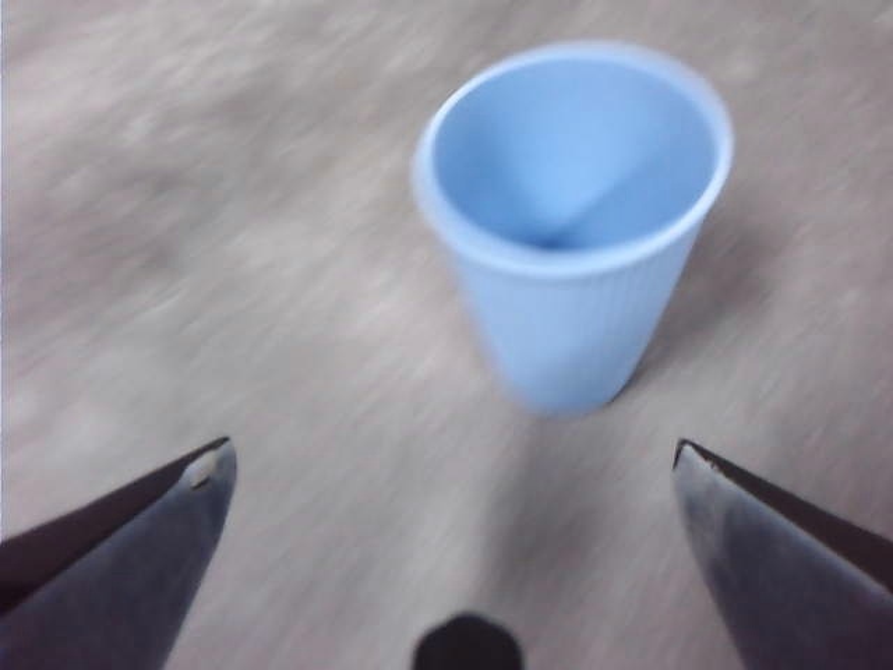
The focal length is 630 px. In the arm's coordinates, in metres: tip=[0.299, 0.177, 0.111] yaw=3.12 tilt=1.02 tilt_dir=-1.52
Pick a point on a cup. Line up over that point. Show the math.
Cup: at (575, 225)
Going straight down, the gripper lands at: (485, 586)
Offset right in the image ≈ 0.038 m
Offset up in the image ≈ 0.106 m
Image right, in the arm's axes = (cos(yaw), sin(yaw)) = (cos(3.12), sin(3.12)) = (-1.000, 0.022)
Image up, in the arm's axes = (-sin(yaw), cos(yaw)) = (-0.022, -1.000)
Move = offset right · image right + offset up · image up = 0.038 · (-1.000, 0.022) + 0.106 · (-0.022, -1.000) = (-0.040, -0.105) m
Goal = tip + move = (0.299, 0.177) + (-0.040, -0.105) = (0.259, 0.072) m
Length of the move = √((-0.040)² + (-0.105)²) = 0.112 m
Lined up already (within 0.02 m)? 0.112 ≥ 0.02, so no
